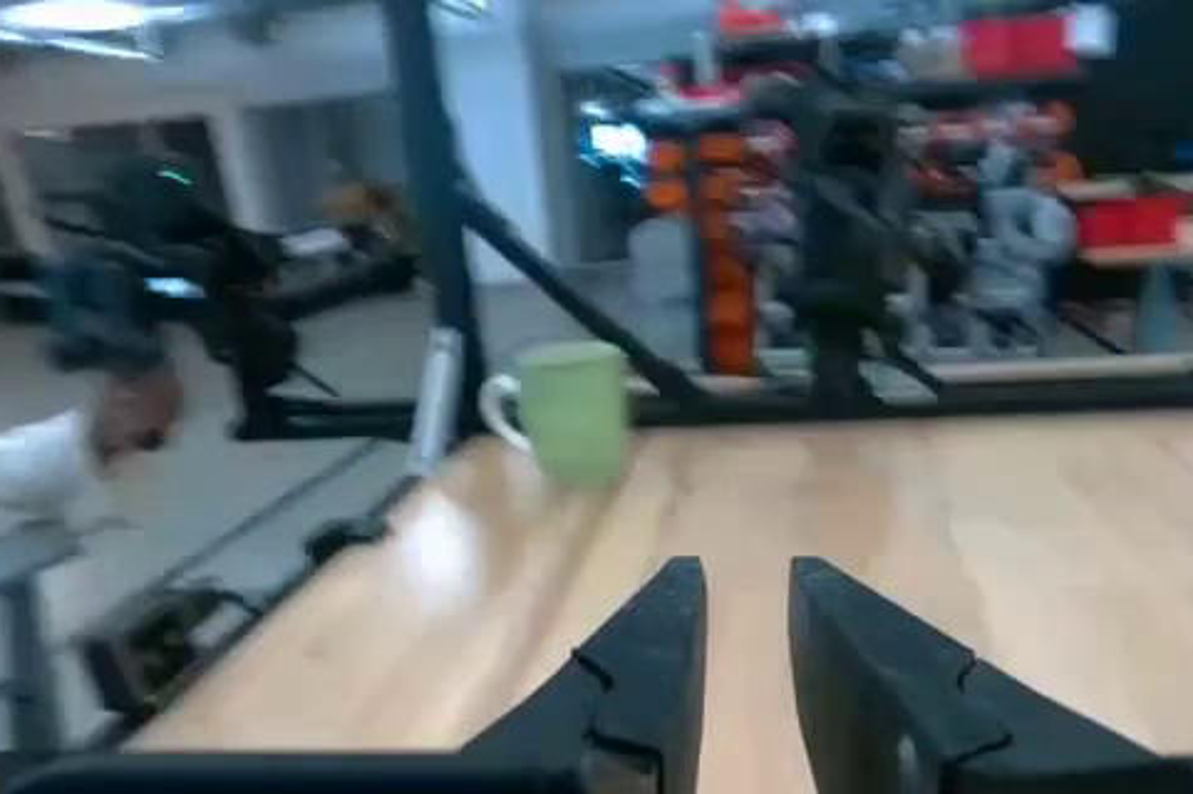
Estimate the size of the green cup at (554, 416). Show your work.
Real size ≈ 10.3 cm
Edges: (554, 346), (554, 477)
Size in the image = 477 - 346 = 131 px
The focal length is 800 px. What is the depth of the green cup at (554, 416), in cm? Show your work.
Distance from the camera = focal length × real size / size in the image = 800 × 10.3 / 131 = 62.9 cm
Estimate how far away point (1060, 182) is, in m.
2.05
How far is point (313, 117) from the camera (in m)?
4.49
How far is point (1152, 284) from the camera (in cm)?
230.1
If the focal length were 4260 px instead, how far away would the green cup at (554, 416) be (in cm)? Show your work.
Distance from the camera = focal length × real size / size in the image = 4260 × 10.3 / 131 = 334.9 cm
